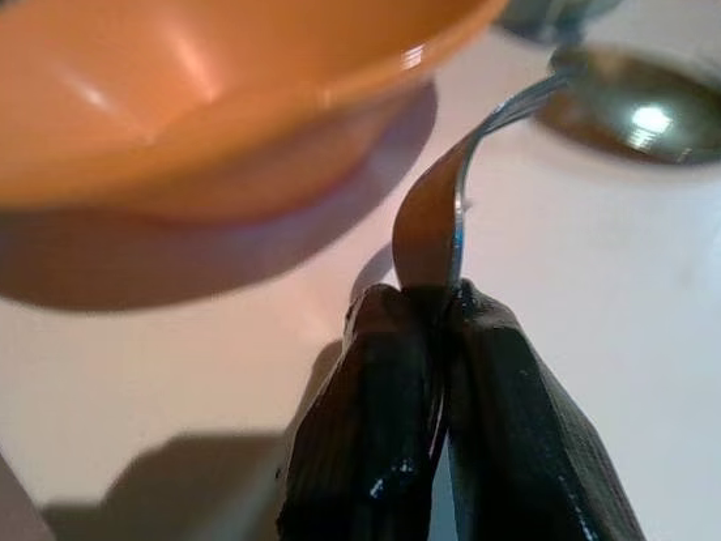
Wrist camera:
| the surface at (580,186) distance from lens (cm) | 15.4 |
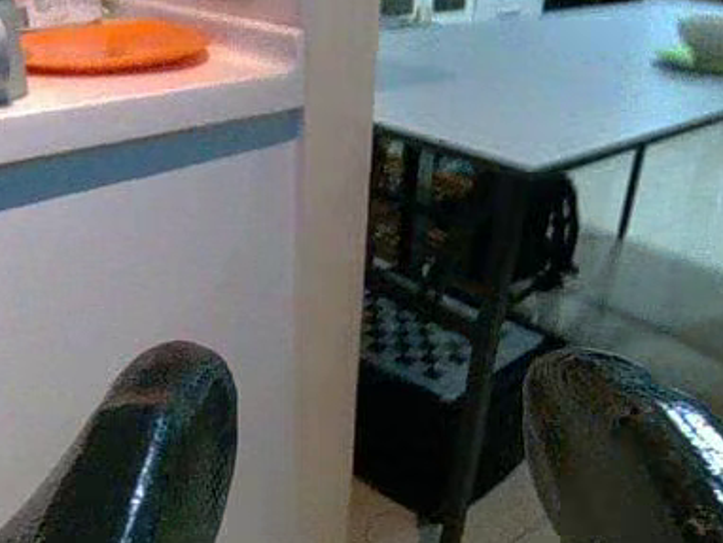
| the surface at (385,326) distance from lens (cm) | 136.6 |
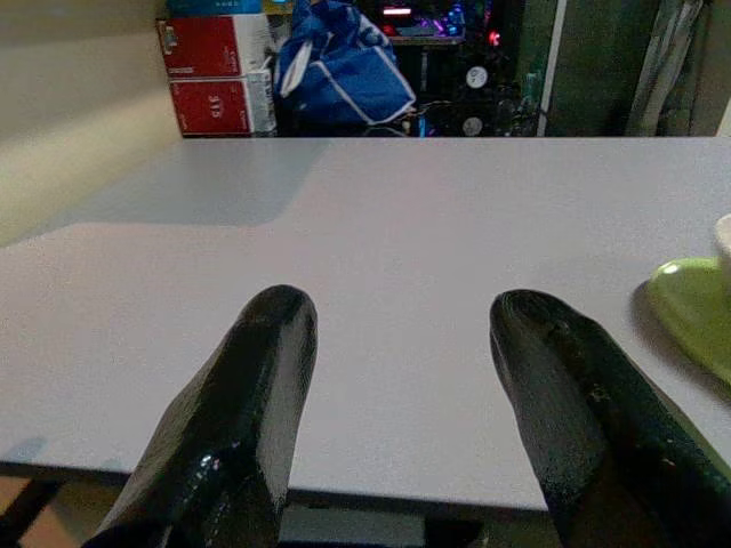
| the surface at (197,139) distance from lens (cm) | 83.9 |
